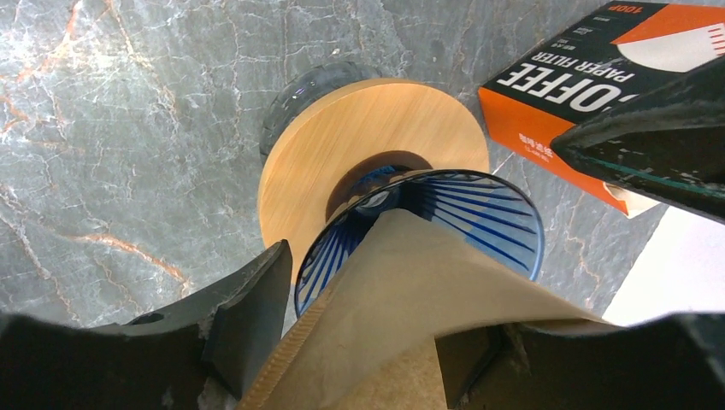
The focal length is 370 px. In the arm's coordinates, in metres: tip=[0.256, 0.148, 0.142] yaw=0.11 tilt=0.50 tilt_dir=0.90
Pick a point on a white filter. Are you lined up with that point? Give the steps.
White filter: pixel (678, 51)
Where the gripper would land: (334, 212)
Offset right in the image ≈ 0.225 m
Offset up in the image ≈ 0.058 m
Image right, in the arm's axes = (cos(yaw), sin(yaw)) = (cos(0.11), sin(0.11)) = (0.994, 0.110)
Image up, in the arm's axes = (-sin(yaw), cos(yaw)) = (-0.110, 0.994)
Move = offset right × image right + offset up × image up = 0.225 × (0.994, 0.110) + 0.058 × (-0.110, 0.994) = (0.217, 0.082) m
Target = tip + move = (0.256, 0.148) + (0.217, 0.082) = (0.473, 0.230) m
Length of the move = √(0.217² + 0.082²) = 0.232 m
Lined up (within 0.02 m)? 0.232 ≥ 0.02, so no
